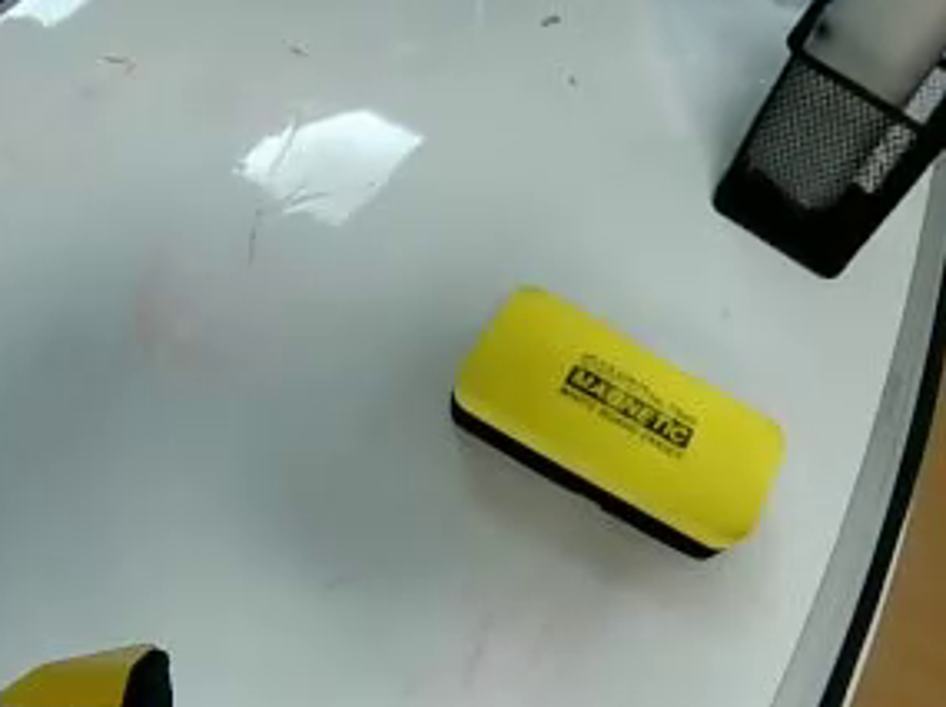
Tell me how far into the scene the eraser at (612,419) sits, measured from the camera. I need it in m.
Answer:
0.225 meters.
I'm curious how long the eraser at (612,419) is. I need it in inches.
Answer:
4.3 inches.
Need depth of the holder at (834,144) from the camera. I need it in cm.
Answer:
26.2 centimeters.
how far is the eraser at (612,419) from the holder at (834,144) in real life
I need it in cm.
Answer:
14.8 centimeters.
